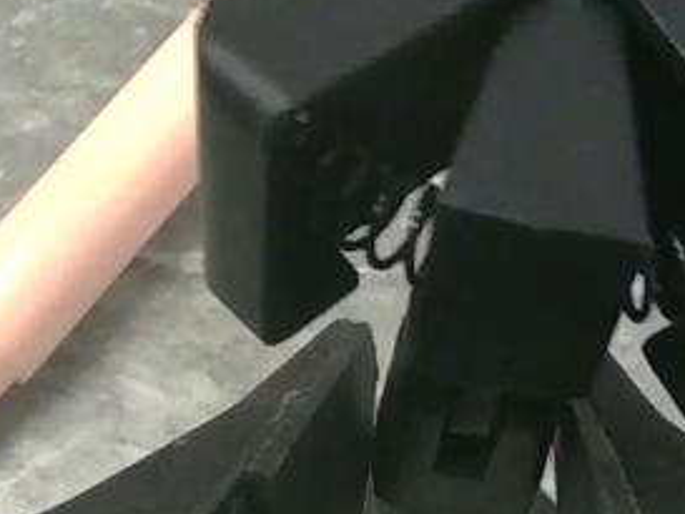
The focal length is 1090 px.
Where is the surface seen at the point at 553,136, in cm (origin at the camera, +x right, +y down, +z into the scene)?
(1.6, -0.9, 8.3)

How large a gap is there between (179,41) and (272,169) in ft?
0.81

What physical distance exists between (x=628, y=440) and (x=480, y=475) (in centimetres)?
2.3

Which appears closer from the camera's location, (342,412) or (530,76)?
(530,76)

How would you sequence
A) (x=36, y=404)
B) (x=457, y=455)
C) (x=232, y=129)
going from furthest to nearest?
(x=36, y=404) → (x=457, y=455) → (x=232, y=129)

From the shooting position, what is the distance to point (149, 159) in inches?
11.95

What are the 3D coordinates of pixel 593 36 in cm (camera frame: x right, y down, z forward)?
(2.1, -1.8, 8.9)

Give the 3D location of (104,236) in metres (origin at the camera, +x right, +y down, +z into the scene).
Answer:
(-0.061, -0.006, 0.296)

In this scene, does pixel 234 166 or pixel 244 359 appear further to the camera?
pixel 244 359

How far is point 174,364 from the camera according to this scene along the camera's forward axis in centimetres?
30.7

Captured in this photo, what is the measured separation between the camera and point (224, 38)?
82 mm

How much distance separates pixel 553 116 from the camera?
8.4 centimetres

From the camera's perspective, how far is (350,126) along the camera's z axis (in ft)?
0.28

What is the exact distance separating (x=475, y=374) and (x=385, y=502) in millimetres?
39

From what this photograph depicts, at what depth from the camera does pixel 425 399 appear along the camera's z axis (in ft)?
0.36

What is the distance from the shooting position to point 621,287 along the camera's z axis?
3.18 inches

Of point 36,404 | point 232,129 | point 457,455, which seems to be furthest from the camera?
point 36,404

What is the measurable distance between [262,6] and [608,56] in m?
0.03

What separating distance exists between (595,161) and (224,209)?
3.0cm

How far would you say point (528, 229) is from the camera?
78mm

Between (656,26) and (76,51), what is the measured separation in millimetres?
299

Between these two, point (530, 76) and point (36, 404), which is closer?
point (530, 76)

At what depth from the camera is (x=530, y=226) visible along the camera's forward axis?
0.256 ft
